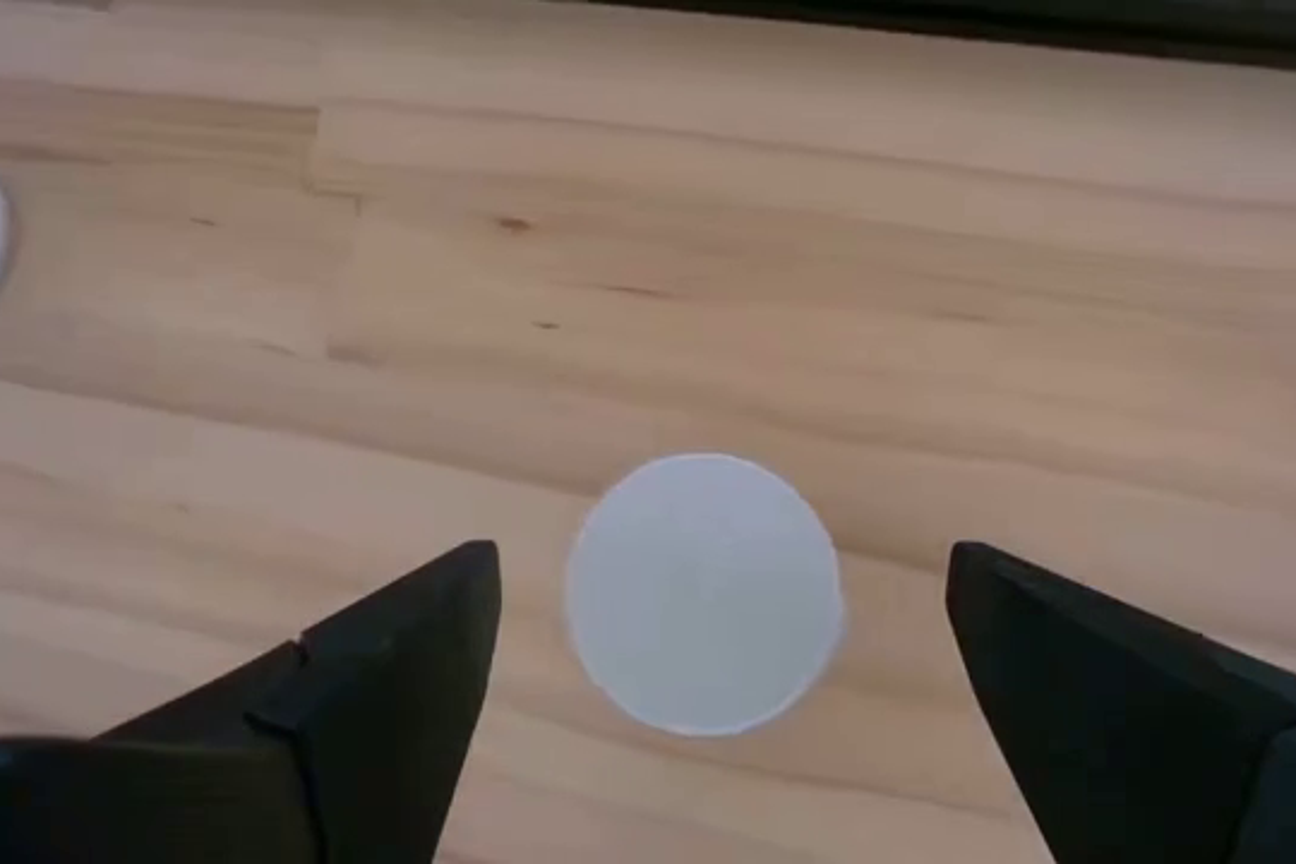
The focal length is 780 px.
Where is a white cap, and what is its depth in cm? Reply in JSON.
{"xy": [702, 591], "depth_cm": 12.6}
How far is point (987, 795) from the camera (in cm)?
17.8
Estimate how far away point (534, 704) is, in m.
0.194
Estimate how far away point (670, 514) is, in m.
0.128
